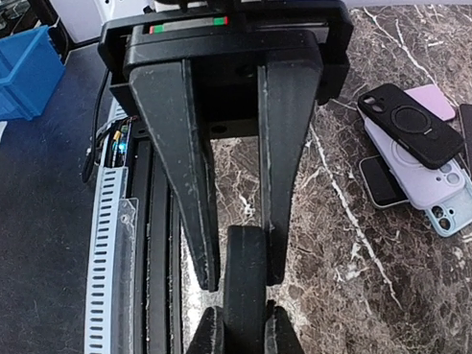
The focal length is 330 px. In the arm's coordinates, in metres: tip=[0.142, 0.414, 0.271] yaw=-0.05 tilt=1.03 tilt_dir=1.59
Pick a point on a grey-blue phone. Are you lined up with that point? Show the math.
Grey-blue phone: pixel (458, 211)
Spot straight below the gripper: (274, 339)
Gap right in the image ≈ 0.227 m
Gap up in the image ≈ 0.119 m
Image right, in the arm's axes = (cos(yaw), sin(yaw)) = (cos(-0.05), sin(-0.05)) = (0.999, -0.050)
Image up, in the arm's axes = (-sin(yaw), cos(yaw)) = (0.050, 0.999)
Move = gap right × image right + gap up × image up = 0.227 × (0.999, -0.050) + 0.119 × (0.050, 0.999) = (0.233, 0.108) m
New position = tip + move = (0.142, 0.414) + (0.233, 0.108) = (0.375, 0.522) m
Length of the move = √(0.233² + 0.108²) = 0.257 m
Lined up (within 0.02 m)? 0.257 ≥ 0.02, so no
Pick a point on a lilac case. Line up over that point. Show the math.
Lilac case: pixel (428, 187)
Spot straight below the gripper: (274, 339)
Gap right in the image ≈ 0.186 m
Gap up in the image ≈ 0.145 m
Image right, in the arm's axes = (cos(yaw), sin(yaw)) = (cos(-0.05), sin(-0.05)) = (0.999, -0.050)
Image up, in the arm's axes = (-sin(yaw), cos(yaw)) = (0.050, 0.999)
Move = gap right × image right + gap up × image up = 0.186 × (0.999, -0.050) + 0.145 × (0.050, 0.999) = (0.193, 0.136) m
New position = tip + move = (0.142, 0.414) + (0.193, 0.136) = (0.335, 0.550) m
Length of the move = √(0.193² + 0.136²) = 0.236 m
Already lined up (within 0.02 m)? 0.236 ≥ 0.02, so no
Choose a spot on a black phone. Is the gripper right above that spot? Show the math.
Black phone: pixel (413, 127)
Spot straight below the gripper: (274, 339)
Gap right in the image ≈ 0.188 m
Gap up in the image ≈ 0.229 m
Image right, in the arm's axes = (cos(yaw), sin(yaw)) = (cos(-0.05), sin(-0.05)) = (0.999, -0.050)
Image up, in the arm's axes = (-sin(yaw), cos(yaw)) = (0.050, 0.999)
Move = gap right × image right + gap up × image up = 0.188 × (0.999, -0.050) + 0.229 × (0.050, 0.999) = (0.199, 0.219) m
New position = tip + move = (0.142, 0.414) + (0.199, 0.219) = (0.341, 0.633) m
Length of the move = √(0.199² + 0.219²) = 0.296 m
Lined up (within 0.02 m)? 0.296 ≥ 0.02, so no
